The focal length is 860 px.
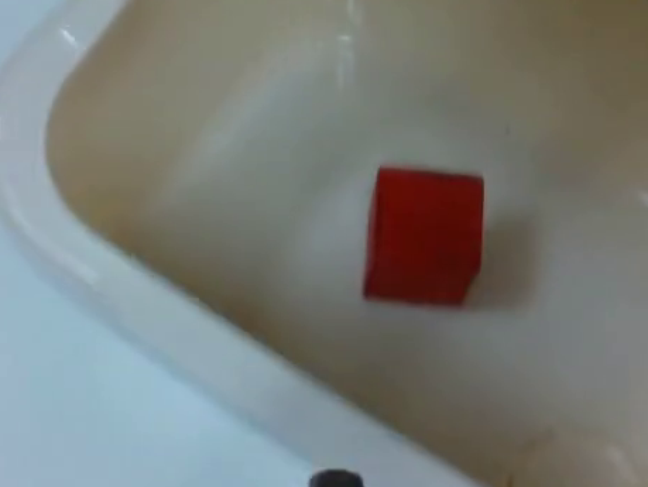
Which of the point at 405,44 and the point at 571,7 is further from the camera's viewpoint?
the point at 405,44

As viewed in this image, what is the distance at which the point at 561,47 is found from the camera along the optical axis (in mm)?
397

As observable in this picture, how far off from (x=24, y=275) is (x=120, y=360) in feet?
0.219

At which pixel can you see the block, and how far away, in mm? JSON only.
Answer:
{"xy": [424, 233], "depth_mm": 390}

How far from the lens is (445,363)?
0.411 metres

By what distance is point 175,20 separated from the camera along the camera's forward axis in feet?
1.234

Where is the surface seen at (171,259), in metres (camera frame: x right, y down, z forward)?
(-0.076, 0.008, 0.426)

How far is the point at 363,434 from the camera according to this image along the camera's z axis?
0.263 m

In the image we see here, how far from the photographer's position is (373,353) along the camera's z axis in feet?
1.351

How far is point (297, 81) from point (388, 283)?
0.133 m

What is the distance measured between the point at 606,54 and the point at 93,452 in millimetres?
289

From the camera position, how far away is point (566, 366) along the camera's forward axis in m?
0.413

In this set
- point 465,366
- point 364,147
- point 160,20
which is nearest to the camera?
point 160,20

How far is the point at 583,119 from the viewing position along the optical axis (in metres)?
0.423

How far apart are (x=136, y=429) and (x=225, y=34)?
0.192 meters

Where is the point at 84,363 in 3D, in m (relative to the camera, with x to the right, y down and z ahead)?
(-0.115, 0.057, 0.405)

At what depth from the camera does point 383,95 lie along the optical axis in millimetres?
468

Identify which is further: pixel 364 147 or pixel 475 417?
pixel 364 147
